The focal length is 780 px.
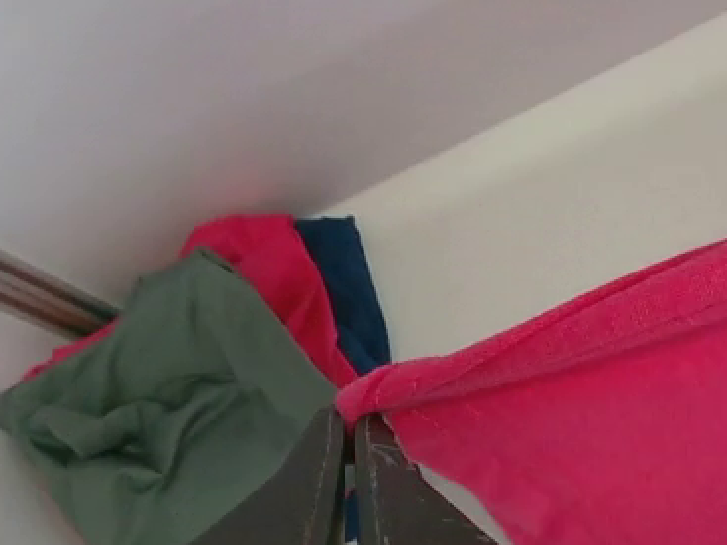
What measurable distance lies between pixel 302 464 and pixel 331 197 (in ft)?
1.719

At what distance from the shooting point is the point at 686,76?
22.48 inches

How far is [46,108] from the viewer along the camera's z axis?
18.15 inches

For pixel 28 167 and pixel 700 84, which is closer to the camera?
pixel 28 167

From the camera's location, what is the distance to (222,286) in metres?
0.481

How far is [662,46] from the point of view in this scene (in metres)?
0.586

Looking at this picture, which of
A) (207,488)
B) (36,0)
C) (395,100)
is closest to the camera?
(36,0)

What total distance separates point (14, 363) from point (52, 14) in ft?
0.858

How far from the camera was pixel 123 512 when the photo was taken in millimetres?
482

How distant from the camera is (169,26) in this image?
1.442 feet

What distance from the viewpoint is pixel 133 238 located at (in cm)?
59.4

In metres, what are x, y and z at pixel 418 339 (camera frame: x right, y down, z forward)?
(0.041, 0.050, 0.570)

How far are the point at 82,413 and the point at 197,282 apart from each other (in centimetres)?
11.8

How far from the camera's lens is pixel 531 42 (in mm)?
543

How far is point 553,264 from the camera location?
55.4 centimetres

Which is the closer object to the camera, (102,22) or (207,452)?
(102,22)

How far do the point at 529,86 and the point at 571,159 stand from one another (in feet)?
0.202

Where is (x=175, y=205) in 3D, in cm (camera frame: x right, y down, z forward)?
(-13.8, -4.8, 57.4)

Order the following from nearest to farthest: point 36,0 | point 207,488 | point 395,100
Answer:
point 36,0, point 207,488, point 395,100

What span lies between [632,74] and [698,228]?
13.3 centimetres

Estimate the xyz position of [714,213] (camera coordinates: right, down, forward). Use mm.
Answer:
(236, -39, 528)
